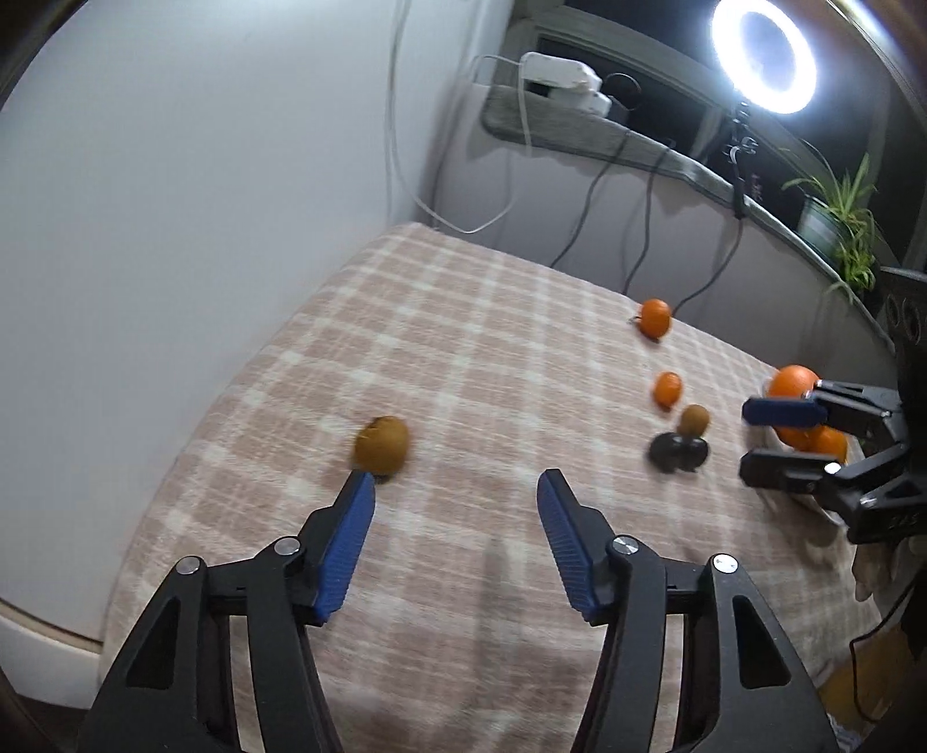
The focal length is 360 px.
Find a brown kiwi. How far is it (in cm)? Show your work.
Location: (382, 444)
Edge pixels: (355, 438), (407, 455)
Size in the image = sqrt((407 - 355)^2 + (455 - 438)^2) = 55 px
True size ≈ 2.4 cm
Depth = focal length * true size / size in the image = 360 * 2.4 / 55 = 15.7 cm
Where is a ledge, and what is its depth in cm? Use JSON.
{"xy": [579, 135], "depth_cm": 39.0}
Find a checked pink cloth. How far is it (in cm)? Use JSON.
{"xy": [493, 347], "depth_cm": 24.4}
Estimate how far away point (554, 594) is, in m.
0.13
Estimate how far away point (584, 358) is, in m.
0.26
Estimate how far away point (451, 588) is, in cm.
12.5
